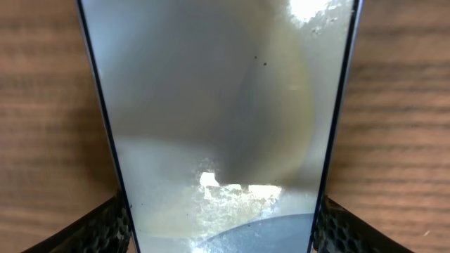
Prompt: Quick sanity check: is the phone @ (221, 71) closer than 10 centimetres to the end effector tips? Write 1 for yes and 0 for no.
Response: 1

